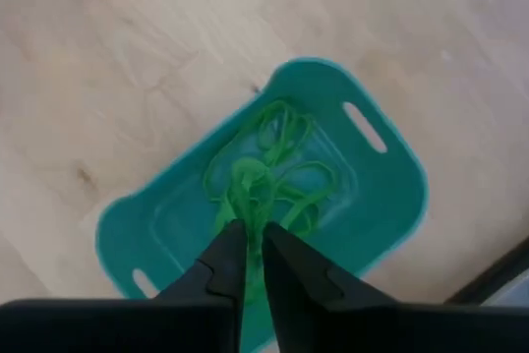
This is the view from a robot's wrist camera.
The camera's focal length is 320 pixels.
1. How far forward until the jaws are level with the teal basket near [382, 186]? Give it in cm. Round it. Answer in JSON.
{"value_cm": 7}
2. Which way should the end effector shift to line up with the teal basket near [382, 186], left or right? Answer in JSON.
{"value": "right"}
